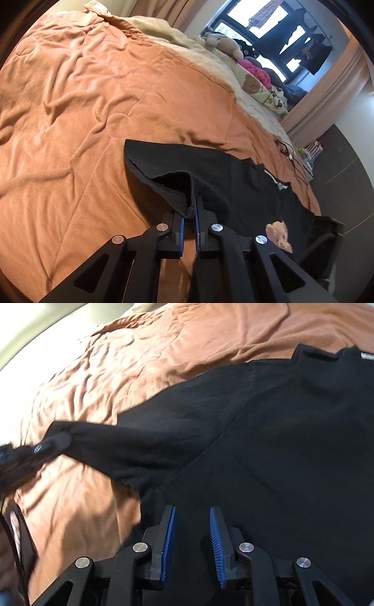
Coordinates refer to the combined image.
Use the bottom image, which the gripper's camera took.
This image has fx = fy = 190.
Q: The spot at (x=162, y=344) or the spot at (x=130, y=556), which one's closer?
A: Between the spot at (x=162, y=344) and the spot at (x=130, y=556), the nearer to the camera turns out to be the spot at (x=130, y=556).
Q: How far does the spot at (x=147, y=569) lie from the point of view of this shot? No need to be exact.
A: From the look of it, the spot at (x=147, y=569) is 0.06 m from the camera.
Q: Depth reading at the spot at (x=179, y=450)? No need to be exact.
A: The spot at (x=179, y=450) has a depth from the camera of 0.18 m.
Q: Which sits further from the lens, the spot at (x=161, y=537) or the spot at (x=262, y=322)?
A: Of the spot at (x=262, y=322) and the spot at (x=161, y=537), the more distant from the viewpoint is the spot at (x=262, y=322).
